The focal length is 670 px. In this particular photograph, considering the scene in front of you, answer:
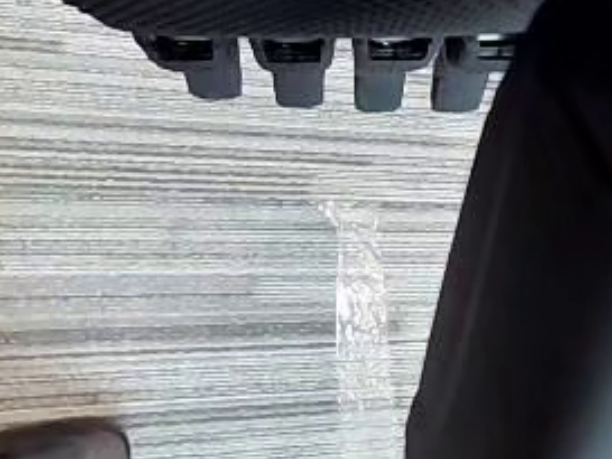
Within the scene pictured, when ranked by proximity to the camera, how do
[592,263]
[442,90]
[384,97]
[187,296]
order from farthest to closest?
1. [187,296]
2. [384,97]
3. [442,90]
4. [592,263]

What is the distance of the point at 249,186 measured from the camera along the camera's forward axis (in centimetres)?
58.3

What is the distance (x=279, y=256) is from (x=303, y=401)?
12.7 cm

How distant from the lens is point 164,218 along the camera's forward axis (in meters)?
0.567

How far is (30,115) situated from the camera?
1.790 ft

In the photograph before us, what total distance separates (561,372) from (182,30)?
56 millimetres

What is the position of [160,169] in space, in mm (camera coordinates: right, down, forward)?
(-122, -52, 567)

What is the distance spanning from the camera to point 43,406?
1.784 feet

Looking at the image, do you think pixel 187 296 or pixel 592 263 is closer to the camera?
pixel 592 263

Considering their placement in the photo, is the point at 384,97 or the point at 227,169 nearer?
the point at 384,97

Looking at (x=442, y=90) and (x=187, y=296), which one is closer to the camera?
(x=442, y=90)

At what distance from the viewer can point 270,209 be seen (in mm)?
587

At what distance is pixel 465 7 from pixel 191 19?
1.17 inches

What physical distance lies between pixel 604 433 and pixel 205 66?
89 mm

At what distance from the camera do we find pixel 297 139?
0.595 meters

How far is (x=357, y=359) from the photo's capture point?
1.972 feet

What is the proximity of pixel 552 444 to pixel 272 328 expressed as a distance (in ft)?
1.800

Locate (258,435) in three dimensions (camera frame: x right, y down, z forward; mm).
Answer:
(-39, 173, 580)

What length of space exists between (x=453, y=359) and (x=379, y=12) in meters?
0.033

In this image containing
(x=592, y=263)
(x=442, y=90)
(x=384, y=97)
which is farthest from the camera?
(x=384, y=97)

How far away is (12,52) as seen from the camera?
1.786 ft

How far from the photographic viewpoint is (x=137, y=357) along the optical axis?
56.0 cm

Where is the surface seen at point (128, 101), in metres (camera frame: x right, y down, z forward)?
(-0.148, -0.108, 0.563)
